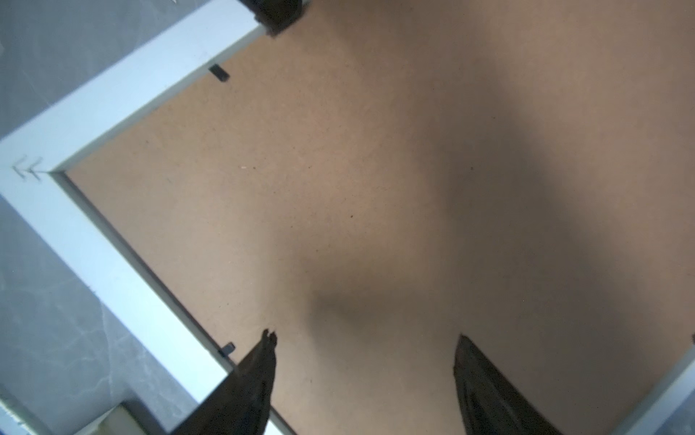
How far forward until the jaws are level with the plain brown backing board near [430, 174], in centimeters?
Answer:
About 6.4 cm.
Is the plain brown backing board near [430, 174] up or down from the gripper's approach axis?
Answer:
Up.
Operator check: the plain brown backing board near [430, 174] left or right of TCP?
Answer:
Right.
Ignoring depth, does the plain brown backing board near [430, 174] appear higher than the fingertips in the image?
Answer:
Yes.
